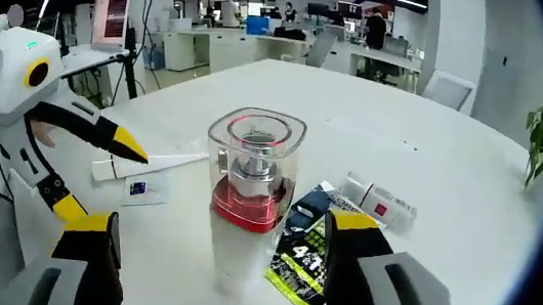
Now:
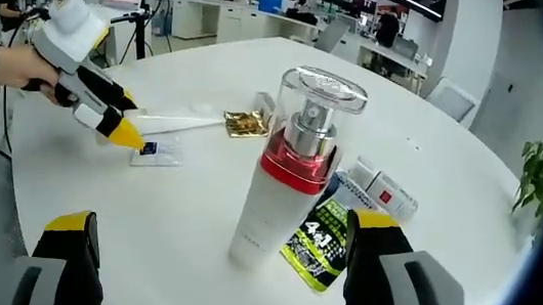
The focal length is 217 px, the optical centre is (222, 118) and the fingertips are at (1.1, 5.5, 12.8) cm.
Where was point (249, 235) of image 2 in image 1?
[223, 268]
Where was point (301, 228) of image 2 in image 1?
[288, 254]
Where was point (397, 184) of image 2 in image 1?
[391, 195]
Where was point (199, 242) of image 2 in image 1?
[187, 273]
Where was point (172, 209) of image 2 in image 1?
[161, 245]
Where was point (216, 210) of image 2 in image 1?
[204, 243]
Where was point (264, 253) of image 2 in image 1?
[242, 281]
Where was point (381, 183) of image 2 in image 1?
[374, 196]
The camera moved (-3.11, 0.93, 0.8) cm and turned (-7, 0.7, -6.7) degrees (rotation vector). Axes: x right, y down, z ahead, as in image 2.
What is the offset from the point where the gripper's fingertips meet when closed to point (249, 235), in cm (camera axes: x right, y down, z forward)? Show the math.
Match in image 1: (223, 268)
Lens distortion: too large to triangulate
Depth by eye ≈ 13.4 cm
Right of the camera ≈ 1.9 cm
Down from the camera ≈ 8.2 cm
Offset = (right, down, depth) − fingertips = (1.9, 8.2, 13.4) − (1.1, 5.5, 12.8) = (0.8, 2.7, 0.6) cm
Between the fingers? no
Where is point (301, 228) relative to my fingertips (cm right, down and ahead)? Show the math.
Match in image 1: (288, 254)
Lens distortion: too large to triangulate
Depth by eye ≈ 19.3 cm
Right of the camera ≈ 8.3 cm
Down from the camera ≈ 11.5 cm
Offset = (right, down, depth) − fingertips = (8.3, 11.5, 19.3) − (1.1, 5.5, 12.8) = (7.2, 6.0, 6.5) cm
Between the fingers? no
